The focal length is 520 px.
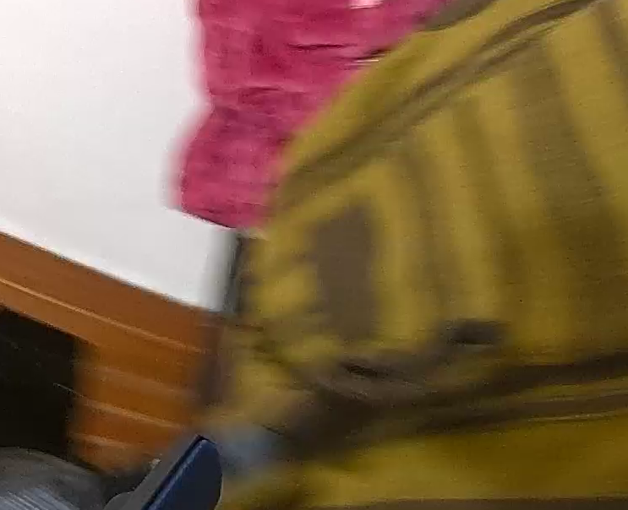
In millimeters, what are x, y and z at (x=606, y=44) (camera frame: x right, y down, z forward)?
(118, -92, 182)

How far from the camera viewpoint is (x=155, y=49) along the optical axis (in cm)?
62.6

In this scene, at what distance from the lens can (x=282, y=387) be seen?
0.368 metres

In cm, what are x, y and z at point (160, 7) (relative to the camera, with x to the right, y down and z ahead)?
(-20.2, -29.9, 57.3)

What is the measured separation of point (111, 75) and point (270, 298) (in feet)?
1.565

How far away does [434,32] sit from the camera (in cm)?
29.5

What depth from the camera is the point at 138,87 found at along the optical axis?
681 mm

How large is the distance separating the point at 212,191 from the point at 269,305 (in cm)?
17.8

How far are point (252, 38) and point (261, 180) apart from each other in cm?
12.5

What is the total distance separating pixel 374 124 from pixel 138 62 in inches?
18.35

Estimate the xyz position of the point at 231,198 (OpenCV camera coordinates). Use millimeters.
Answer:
(-79, -52, 485)

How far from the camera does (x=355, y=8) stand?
0.351m

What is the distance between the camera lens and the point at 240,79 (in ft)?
1.415

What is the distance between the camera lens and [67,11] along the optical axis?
0.587m

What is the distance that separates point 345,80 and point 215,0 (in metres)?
0.221

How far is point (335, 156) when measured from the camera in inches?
13.65

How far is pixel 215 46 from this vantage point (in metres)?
0.500
